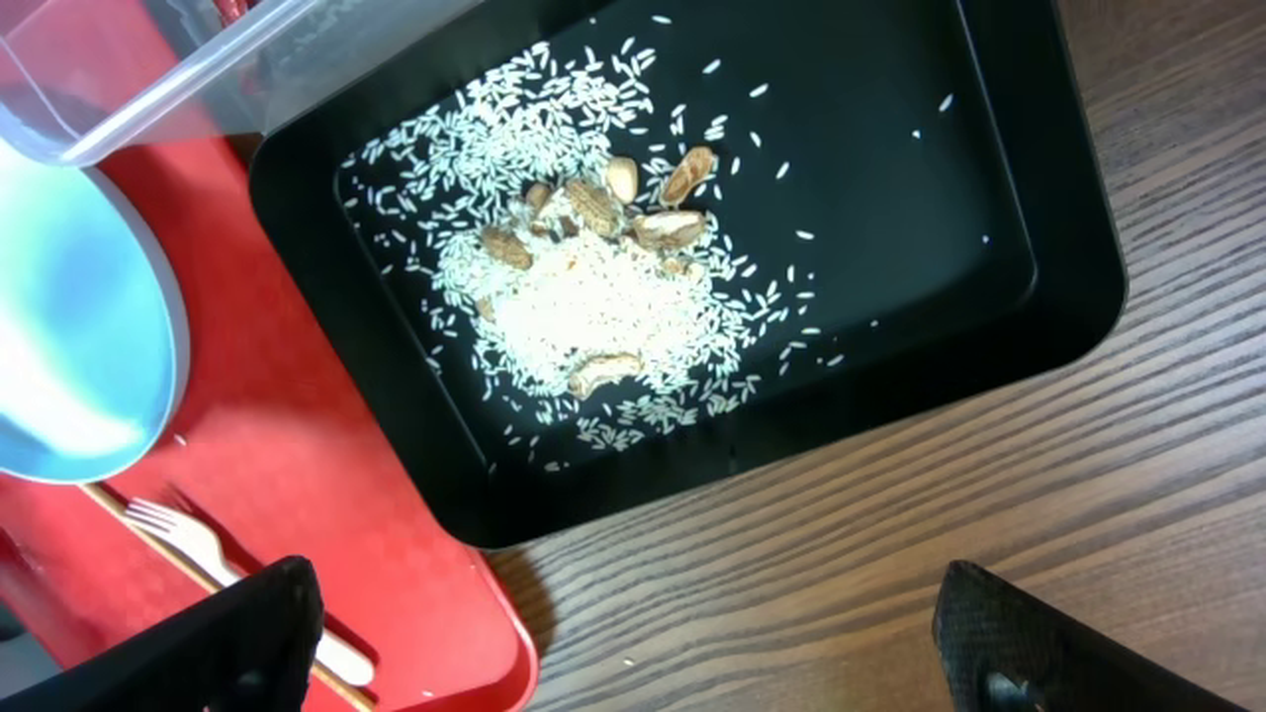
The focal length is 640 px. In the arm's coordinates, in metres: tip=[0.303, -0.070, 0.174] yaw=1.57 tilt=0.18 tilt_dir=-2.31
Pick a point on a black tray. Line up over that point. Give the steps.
Black tray: pixel (995, 307)
Spot straight below the gripper: (686, 306)
Gap right in the picture ≈ 0.120 m
Gap up in the picture ≈ 0.005 m
Picture right, in the arm's axes = (cos(yaw), sin(yaw)) = (cos(1.57), sin(1.57)) = (0.001, 1.000)
Picture up, in the arm's axes = (-sin(yaw), cos(yaw)) = (-1.000, 0.001)
Move = gap right × picture right + gap up × picture up = 0.120 × (0.001, 1.000) + 0.005 × (-1.000, 0.001) = (-0.005, 0.120) m
New position = tip + move = (0.303, -0.070) + (-0.005, 0.120) = (0.298, 0.050) m
Distance to move = √((-0.005)² + 0.120²) = 0.120 m
Already lined up (within 0.02 m)? 0.120 ≥ 0.02, so no
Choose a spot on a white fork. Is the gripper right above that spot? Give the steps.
White fork: pixel (147, 515)
Spot straight below the gripper: (686, 306)
Gap right in the picture ≈ -0.285 m
Gap up in the picture ≈ -0.125 m
Picture right, in the arm's axes = (cos(yaw), sin(yaw)) = (cos(1.57), sin(1.57)) = (0.001, 1.000)
Picture up, in the arm's axes = (-sin(yaw), cos(yaw)) = (-1.000, 0.001)
Move = gap right × picture right + gap up × picture up = -0.285 × (0.001, 1.000) + (-0.125) × (-1.000, 0.001) = (0.125, -0.285) m
New position = tip + move = (0.303, -0.070) + (0.125, -0.285) = (0.428, -0.355) m
Distance to move = √(0.125² + (-0.285)²) = 0.311 m
Lined up (within 0.02 m)? 0.311 ≥ 0.02, so no
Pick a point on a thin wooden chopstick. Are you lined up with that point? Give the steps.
Thin wooden chopstick: pixel (93, 491)
Spot straight below the gripper: (686, 306)
Gap right in the picture ≈ -0.314 m
Gap up in the picture ≈ -0.114 m
Picture right, in the arm's axes = (cos(yaw), sin(yaw)) = (cos(1.57), sin(1.57)) = (0.001, 1.000)
Picture up, in the arm's axes = (-sin(yaw), cos(yaw)) = (-1.000, 0.001)
Move = gap right × picture right + gap up × picture up = -0.314 × (0.001, 1.000) + (-0.114) × (-1.000, 0.001) = (0.114, -0.314) m
New position = tip + move = (0.303, -0.070) + (0.114, -0.314) = (0.417, -0.384) m
Distance to move = √(0.114² + (-0.314)²) = 0.334 m
Lined up (within 0.02 m)? 0.334 ≥ 0.02, so no
